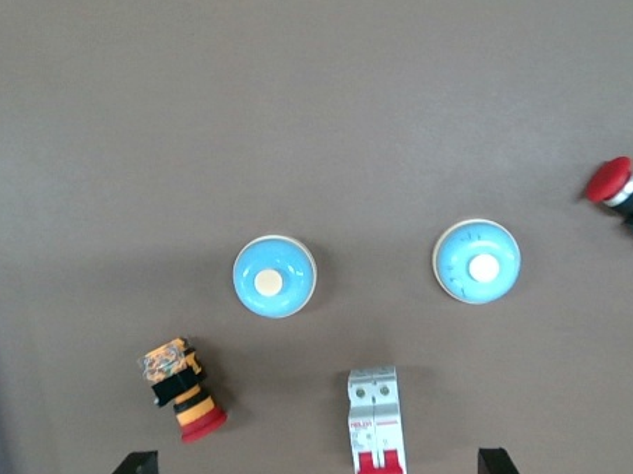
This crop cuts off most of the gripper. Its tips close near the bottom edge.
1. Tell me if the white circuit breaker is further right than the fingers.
Yep
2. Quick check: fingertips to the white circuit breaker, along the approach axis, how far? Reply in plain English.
Measured along the approach axis, the fingertips are short of the white circuit breaker by 204 millimeters.
